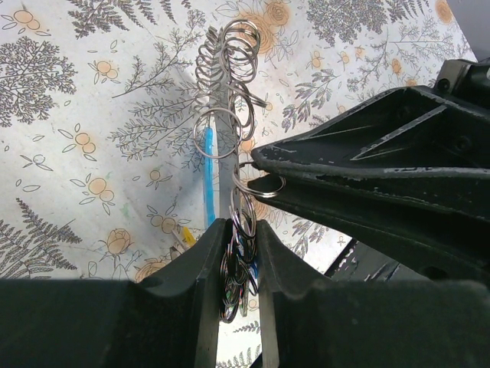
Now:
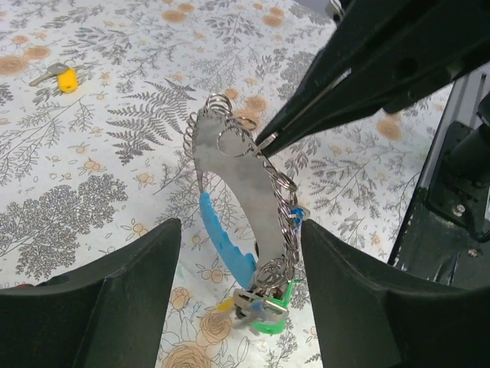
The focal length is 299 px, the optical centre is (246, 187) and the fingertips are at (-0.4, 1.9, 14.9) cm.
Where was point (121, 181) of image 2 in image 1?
[70, 62]
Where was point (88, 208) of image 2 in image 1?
[12, 89]
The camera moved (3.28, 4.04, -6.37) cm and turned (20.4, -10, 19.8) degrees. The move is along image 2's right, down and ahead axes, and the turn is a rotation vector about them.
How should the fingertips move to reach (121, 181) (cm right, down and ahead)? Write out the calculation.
In image 1: (70, 62)
Lens distortion: small
Corrected for the turn = (70, 62) rotated by (-20.4, 10, -19.8) degrees = (130, 228)
Parallax in y = 228 − 181 = 47 px
Pixels from centre = 228 − 187 = 41 px
Depth = (focal length × move down − pixels from centre × move ahead) ÷ parallax = (299 × 4.04 − 41 × (-6.37)) ÷ 47 = (1207.96 − (-261.17)) ÷ 47 = 1469.13 ÷ 47 = 31.3 cm
Right of the camera = (x − centre x) × depth ÷ focal length = (121 − 246) × 31.3 ÷ 299 = -13.1 cm
Down from the camera = (y − centre y) × depth ÷ focal length = (181 − 187) × 31.3 ÷ 299 = -0.6 cm
Offset = (right, down, depth) − fingertips = (-13.1, -0.6, 31.3) − (-0.4, 1.9, 14.9) = (-12.7, -2.5, 16.4) cm
Between the fingers? no
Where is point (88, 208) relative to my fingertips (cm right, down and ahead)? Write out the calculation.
In image 1: (12, 89)
Lens distortion: small
Corrected for the turn = (12, 89) rotated by (-20.4, 10, -19.8) degrees = (88, 268)
Parallax in y = 268 − 208 = 60 px
Pixels from centre = 268 − 187 = 81 px
Depth = (focal length × move down − pixels from centre × move ahead) ÷ parallax = (299 × 4.04 − 81 × (-6.37)) ÷ 60 = (1207.96 − (-515.97)) ÷ 60 = 1723.93 ÷ 60 = 28.7 cm
Right of the camera ≈ -15.3 cm
Down from the camera ≈ 2.0 cm
Offset = (right, down, depth) − fingertips = (-15.3, 2.0, 28.7) − (-0.4, 1.9, 14.9) = (-14.9, 0.1, 13.8) cm
Between the fingers? no
